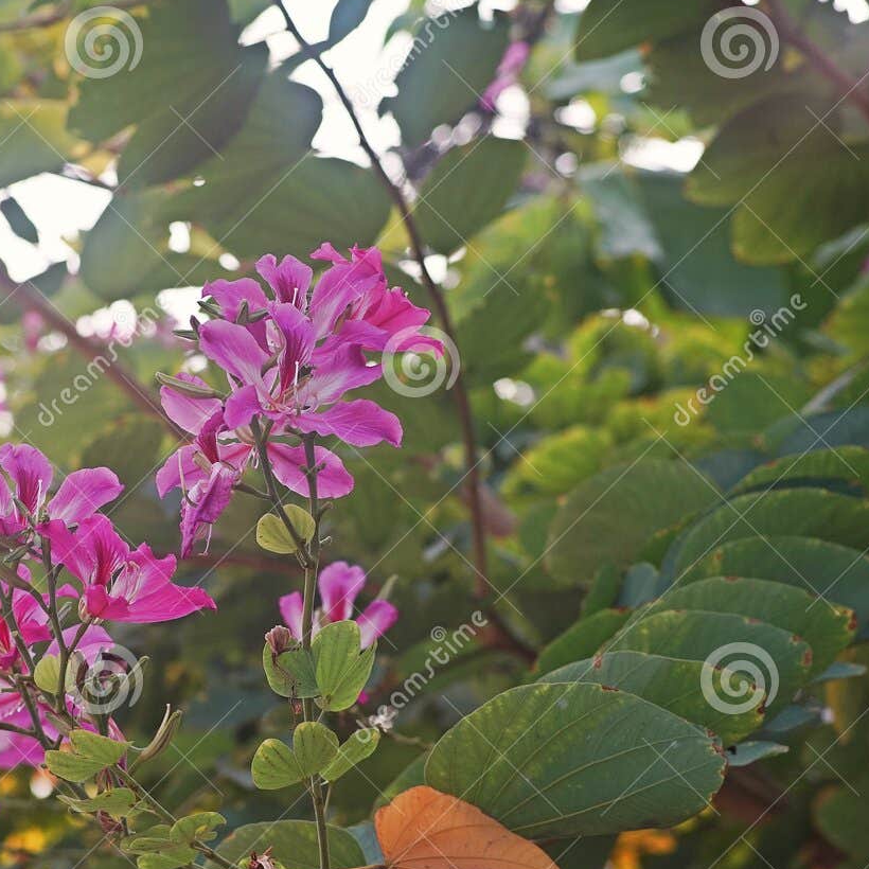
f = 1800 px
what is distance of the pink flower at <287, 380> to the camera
About 74.9 centimeters.

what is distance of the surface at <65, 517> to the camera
About 76.6 centimeters.

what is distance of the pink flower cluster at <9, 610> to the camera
About 73.4 centimeters.

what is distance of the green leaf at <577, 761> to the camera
About 77.0 centimeters.

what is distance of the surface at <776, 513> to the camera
About 97.6 centimeters.

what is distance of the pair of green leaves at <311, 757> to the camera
About 71.2 centimeters.

